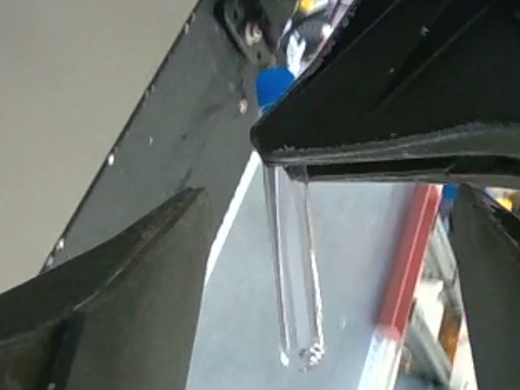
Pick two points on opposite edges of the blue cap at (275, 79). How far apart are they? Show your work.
Actual span ≈ 1.3 cm
Opposite edges: (257, 98), (286, 69)
Span in pixels = √((286 − 257)² + (98 − 69)²) = 41 px
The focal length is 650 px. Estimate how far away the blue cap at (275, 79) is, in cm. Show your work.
Distance from the camera = focal length × actual span / span in pixels = 650 × 1.3 / 41 = 20.6 cm
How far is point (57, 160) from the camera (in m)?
0.327
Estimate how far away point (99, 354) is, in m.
0.080
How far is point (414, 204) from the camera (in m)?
0.828
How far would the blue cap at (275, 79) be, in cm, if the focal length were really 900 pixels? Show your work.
Distance from the camera = focal length × actual span / span in pixels = 900 × 1.3 / 41 = 28.5 cm
